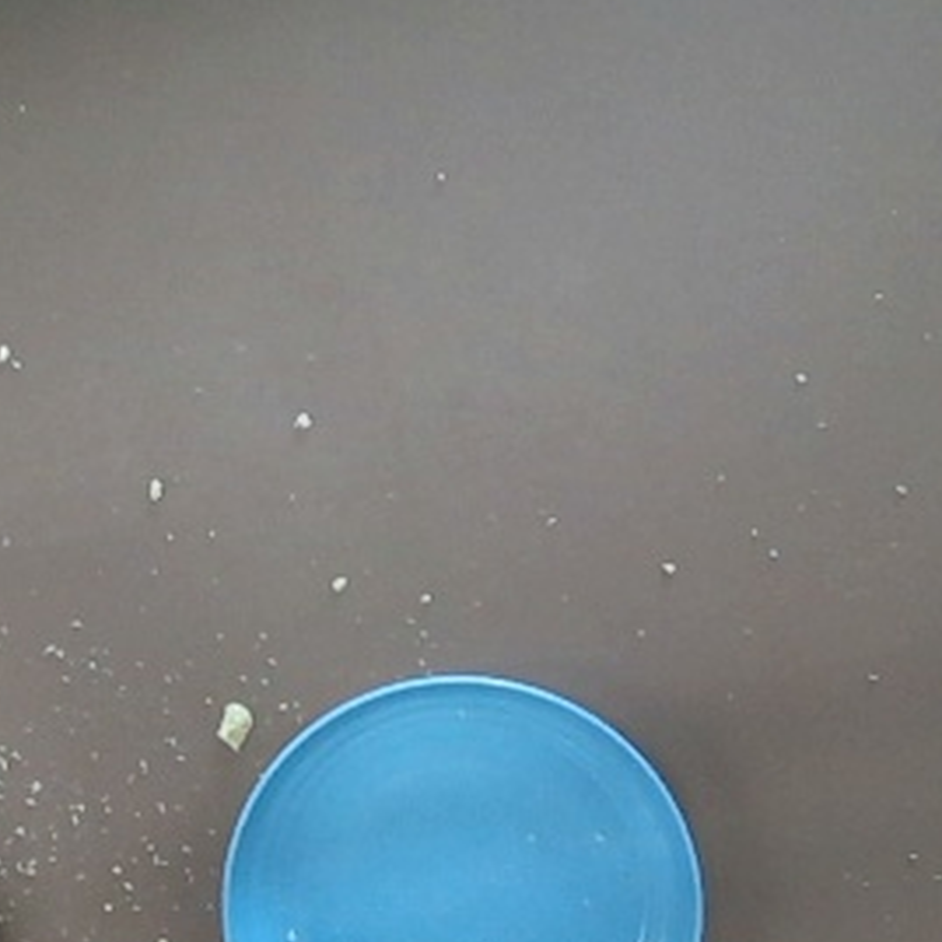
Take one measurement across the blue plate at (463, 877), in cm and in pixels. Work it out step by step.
Actual size ~ 19.7 cm
Opposite edges: (225, 908), (702, 908)
Apparent size = 702 - 225 = 477 px
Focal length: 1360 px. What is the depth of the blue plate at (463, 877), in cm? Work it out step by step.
Distance from the camera = focal length * actual size / apparent size = 1360 * 19.7 / 477 = 56.2 cm
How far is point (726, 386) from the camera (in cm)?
55.1
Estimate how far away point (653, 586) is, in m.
0.563
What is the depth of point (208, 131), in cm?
55.5
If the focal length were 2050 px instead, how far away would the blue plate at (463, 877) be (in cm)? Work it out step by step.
Distance from the camera = focal length * actual size / apparent size = 2050 * 19.7 / 477 = 84.7 cm
